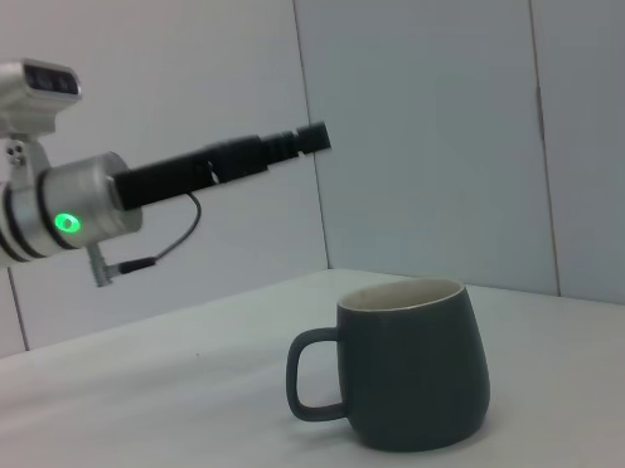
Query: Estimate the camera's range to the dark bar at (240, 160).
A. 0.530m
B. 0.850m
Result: A
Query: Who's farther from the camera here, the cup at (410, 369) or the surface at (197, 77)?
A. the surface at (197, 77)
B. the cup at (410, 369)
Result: A
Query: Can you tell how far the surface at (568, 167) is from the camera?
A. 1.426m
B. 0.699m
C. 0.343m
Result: B
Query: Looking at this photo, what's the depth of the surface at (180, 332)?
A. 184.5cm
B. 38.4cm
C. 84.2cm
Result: C
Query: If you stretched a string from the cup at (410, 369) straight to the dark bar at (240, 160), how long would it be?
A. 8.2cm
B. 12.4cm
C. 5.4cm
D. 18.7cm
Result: D
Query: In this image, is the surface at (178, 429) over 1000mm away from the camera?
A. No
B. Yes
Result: A
